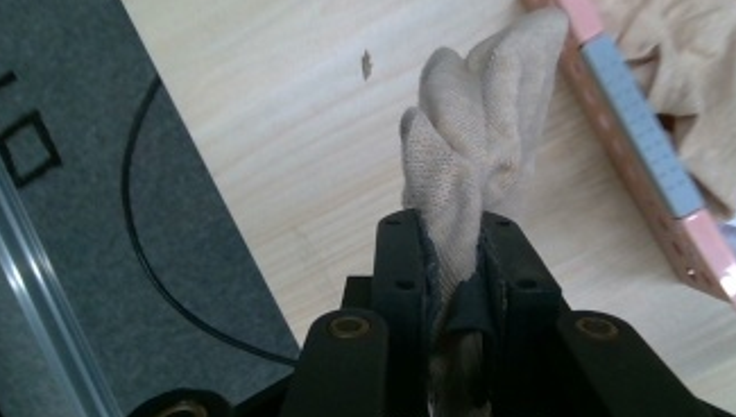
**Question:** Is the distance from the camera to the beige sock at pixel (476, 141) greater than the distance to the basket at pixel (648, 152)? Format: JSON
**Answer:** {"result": false}

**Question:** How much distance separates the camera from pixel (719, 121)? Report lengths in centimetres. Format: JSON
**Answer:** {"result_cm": 21.5}

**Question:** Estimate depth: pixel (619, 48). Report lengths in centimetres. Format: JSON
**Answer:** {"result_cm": 23.8}

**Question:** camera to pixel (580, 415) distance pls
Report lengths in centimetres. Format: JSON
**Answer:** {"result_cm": 6.1}

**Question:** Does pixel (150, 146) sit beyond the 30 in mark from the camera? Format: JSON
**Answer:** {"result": true}

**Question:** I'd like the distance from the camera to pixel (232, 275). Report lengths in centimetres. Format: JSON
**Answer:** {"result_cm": 95.8}

